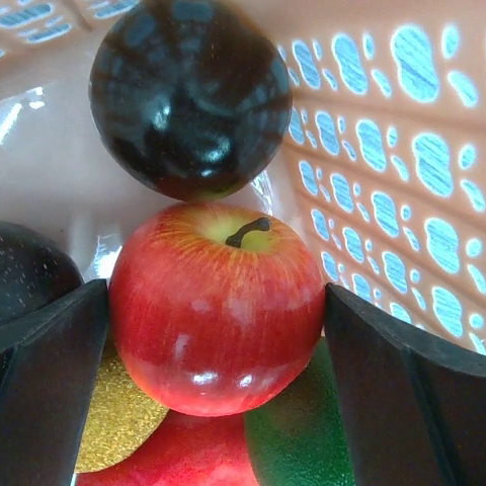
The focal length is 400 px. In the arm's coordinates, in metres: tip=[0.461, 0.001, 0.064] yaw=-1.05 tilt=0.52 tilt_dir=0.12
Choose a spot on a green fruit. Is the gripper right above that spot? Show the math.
Green fruit: at (297, 446)
Going straight down, the gripper lands at: (214, 289)
Gap right in the picture ≈ 0.026 m
Gap up in the picture ≈ -0.054 m
Picture right, in the arm's axes = (cos(yaw), sin(yaw)) = (cos(-1.05), sin(-1.05)) = (0.498, -0.867)
Picture up, in the arm's axes = (-sin(yaw), cos(yaw)) = (0.867, 0.498)
Move = gap right × picture right + gap up × picture up = 0.026 × (0.498, -0.867) + (-0.054) × (0.867, 0.498) = (-0.034, -0.049) m
Target = tip + move = (0.461, 0.001) + (-0.034, -0.049) = (0.427, -0.048) m
Length of the move = √((-0.034)² + (-0.049)²) = 0.060 m
Lined up (within 0.02 m)? 0.060 ≥ 0.02, so no
